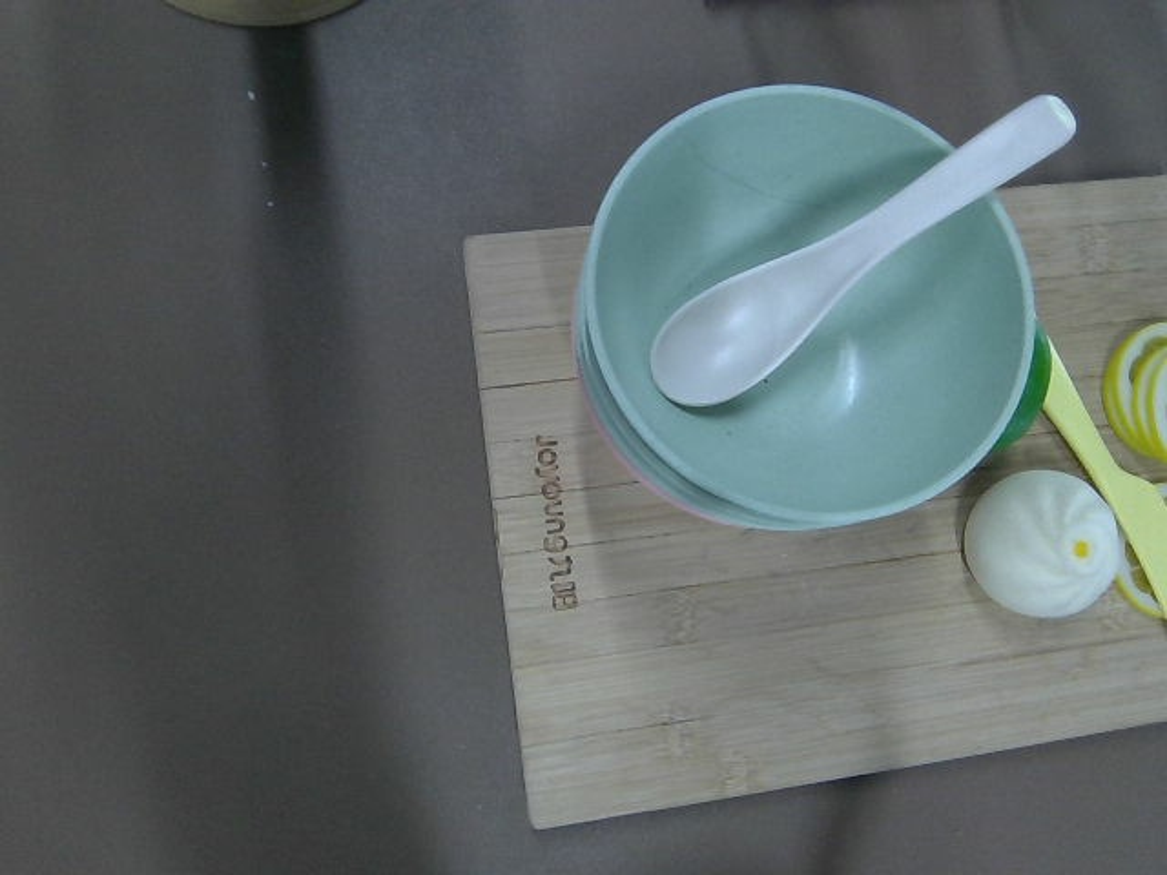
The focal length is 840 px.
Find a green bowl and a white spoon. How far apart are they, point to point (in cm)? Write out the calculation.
Green bowl: pixel (898, 396), depth ≈ 28.6 cm
White spoon: pixel (739, 329), depth ≈ 28.4 cm
Difference in the image plane ≈ 5.9 cm
Depth difference = 28.6 - 28.4 = 0.2 cm
Distance = sqrt(difference in the image plane^2 + depth difference^2) = sqrt(5.9^2 + 0.2^2) = 5.9 cm
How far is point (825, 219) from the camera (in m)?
0.299
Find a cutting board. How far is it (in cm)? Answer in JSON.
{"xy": [699, 660], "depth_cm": 34.3}
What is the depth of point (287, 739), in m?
0.331
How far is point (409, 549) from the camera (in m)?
0.342
